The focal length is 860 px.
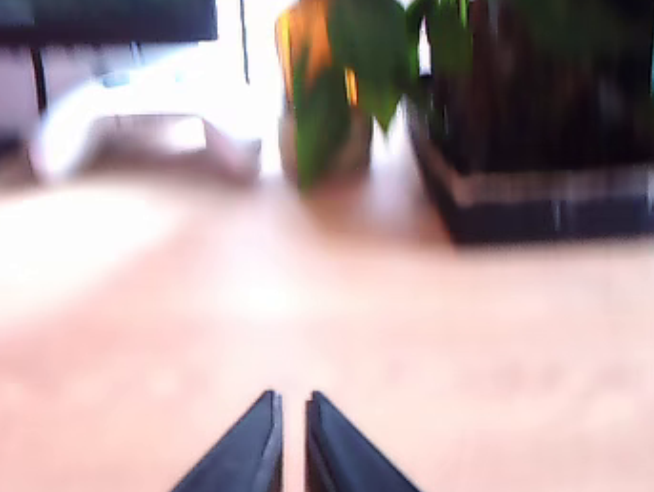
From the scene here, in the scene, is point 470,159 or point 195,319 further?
point 470,159

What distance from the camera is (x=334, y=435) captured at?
11.2 cm

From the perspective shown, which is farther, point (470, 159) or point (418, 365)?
point (470, 159)

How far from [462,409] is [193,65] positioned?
1.151ft

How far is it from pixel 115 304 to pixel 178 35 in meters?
0.141

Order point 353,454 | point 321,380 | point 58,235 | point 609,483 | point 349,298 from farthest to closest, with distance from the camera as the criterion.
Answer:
point 58,235, point 349,298, point 321,380, point 609,483, point 353,454

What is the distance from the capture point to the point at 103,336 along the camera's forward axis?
1.326 ft

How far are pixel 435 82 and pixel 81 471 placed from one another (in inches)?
11.68

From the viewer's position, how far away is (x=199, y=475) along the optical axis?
0.101 metres

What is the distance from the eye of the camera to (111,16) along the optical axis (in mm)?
438

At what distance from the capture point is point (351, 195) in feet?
1.755

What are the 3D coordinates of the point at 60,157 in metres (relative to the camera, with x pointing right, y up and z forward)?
(-0.176, 0.059, 0.564)

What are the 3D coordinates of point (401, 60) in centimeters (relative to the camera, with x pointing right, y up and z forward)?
(3.8, 9.6, 44.6)

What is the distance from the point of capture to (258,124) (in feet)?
1.856

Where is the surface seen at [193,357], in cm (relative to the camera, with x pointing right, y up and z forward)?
(-6.0, -5.0, 38.8)

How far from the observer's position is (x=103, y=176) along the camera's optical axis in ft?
1.881

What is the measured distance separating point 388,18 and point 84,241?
21.1 centimetres

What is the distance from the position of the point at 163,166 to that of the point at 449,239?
214mm

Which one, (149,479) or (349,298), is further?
(349,298)

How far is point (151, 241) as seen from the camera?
1.607 ft

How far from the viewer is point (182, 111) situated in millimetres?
579

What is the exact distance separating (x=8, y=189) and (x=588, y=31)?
1.199 feet

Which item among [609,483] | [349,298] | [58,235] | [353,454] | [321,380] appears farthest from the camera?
[58,235]
